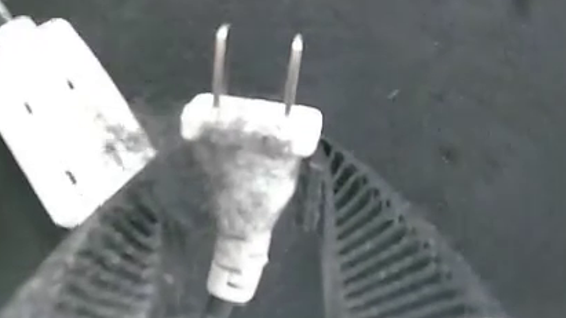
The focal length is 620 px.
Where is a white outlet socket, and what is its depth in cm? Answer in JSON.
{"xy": [58, 116], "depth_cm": 16.3}
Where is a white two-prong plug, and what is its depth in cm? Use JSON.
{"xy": [248, 146], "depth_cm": 11.1}
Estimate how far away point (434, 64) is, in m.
0.209
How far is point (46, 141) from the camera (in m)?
0.161
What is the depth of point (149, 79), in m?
0.189
